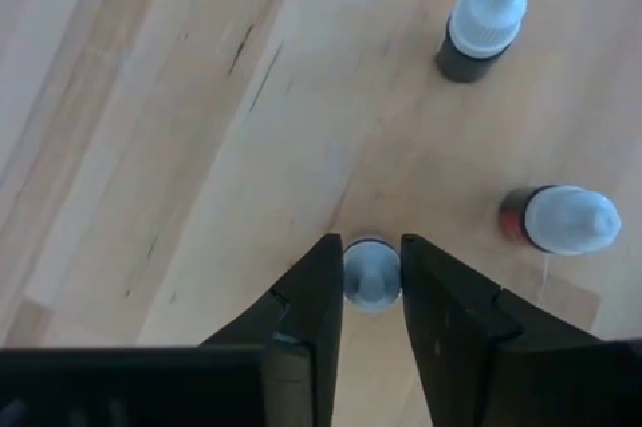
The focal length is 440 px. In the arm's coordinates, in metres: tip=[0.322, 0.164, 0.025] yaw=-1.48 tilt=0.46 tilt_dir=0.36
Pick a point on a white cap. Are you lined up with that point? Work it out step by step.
White cap: at (488, 14)
Spot straight below the gripper: (381, 259)
Gap right in the image ≈ 0.026 m
Gap up in the image ≈ 0.059 m
Image right, in the arm's axes = (cos(yaw), sin(yaw)) = (cos(-1.48), sin(-1.48)) = (0.091, -0.996)
Image up, in the arm's axes = (-sin(yaw), cos(yaw)) = (0.996, 0.091)
Move = gap right × image right + gap up × image up = 0.026 × (0.091, -0.996) + 0.059 × (0.996, 0.091) = (0.061, -0.021) m
New position = tip + move = (0.322, 0.164) + (0.061, -0.021) = (0.383, 0.143) m
Distance to move = √(0.061² + (-0.021)²) = 0.065 m
Lined up (within 0.02 m)? 0.065 ≥ 0.02, so no
